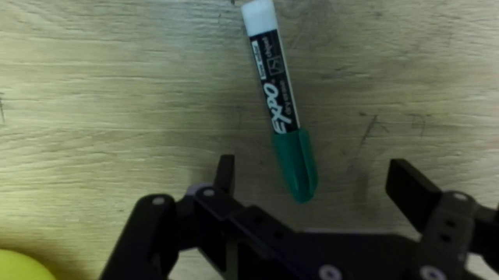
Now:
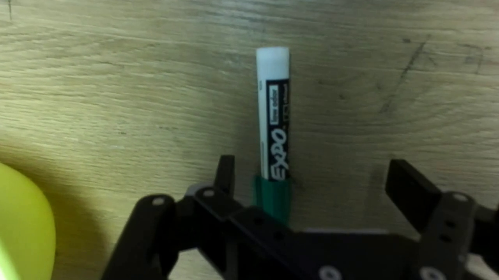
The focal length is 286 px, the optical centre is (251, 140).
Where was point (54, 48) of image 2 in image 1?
[49, 143]
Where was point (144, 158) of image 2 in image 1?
hidden
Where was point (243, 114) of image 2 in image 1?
hidden
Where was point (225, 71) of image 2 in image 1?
[210, 150]
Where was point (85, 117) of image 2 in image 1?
[84, 200]
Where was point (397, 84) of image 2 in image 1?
[358, 149]
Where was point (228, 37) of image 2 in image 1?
[210, 123]
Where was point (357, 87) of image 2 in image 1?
[325, 154]
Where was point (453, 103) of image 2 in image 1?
hidden
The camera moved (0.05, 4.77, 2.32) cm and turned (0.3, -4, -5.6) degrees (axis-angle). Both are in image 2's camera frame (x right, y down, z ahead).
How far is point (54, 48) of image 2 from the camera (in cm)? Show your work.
Match in image 1: (49, 143)
Lens distortion: small
Without the rotation = (49, 143) rotated by (-0.3, 4, 5.6) degrees = (78, 126)
Parallax in y = 126 − 48 = 78 px
Pixels from centre = 126 − 140 = -14 px
Depth = (focal length × move down − pixels from centre × move ahead) / parallax = (286 × 4.77 − (-14) × 2.32) / 78 = (1364.22 − (-32.48)) / 78 = 1396.7 / 78 = 17.9 cm
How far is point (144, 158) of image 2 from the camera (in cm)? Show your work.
Match in image 1: hidden, so can't triangulate
Depth by eye ≈ 19.2 cm
